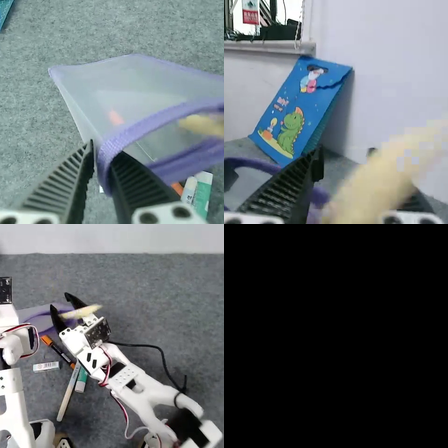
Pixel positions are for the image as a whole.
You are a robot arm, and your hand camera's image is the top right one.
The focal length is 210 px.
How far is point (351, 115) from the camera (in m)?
0.503
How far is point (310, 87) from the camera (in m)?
0.514
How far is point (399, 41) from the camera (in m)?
0.409
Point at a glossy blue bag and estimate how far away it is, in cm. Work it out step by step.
Position in the image: (304, 117)
Edge pixels: (271, 158), (332, 62)
Span in pixels = sqrt((332 - 271)^2 + (158 - 62)^2) = 114 px
Real span ≈ 26.5 cm
Depth = focal length * real span / span in pixels = 210 * 26.5 / 114 = 48.8 cm
